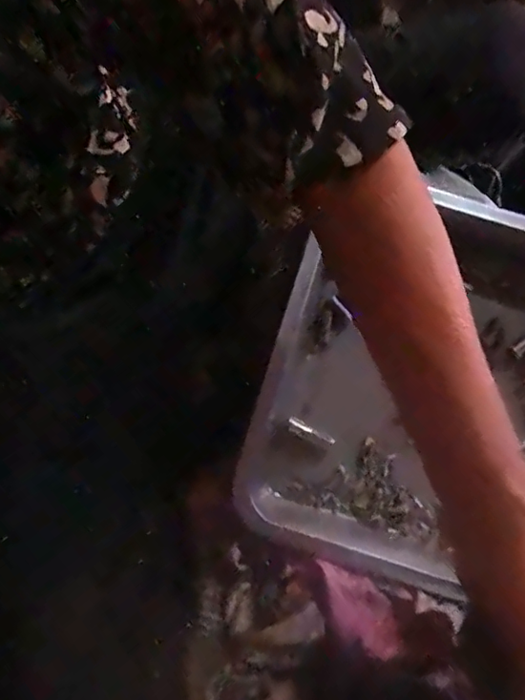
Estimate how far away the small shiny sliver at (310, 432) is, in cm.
41.4
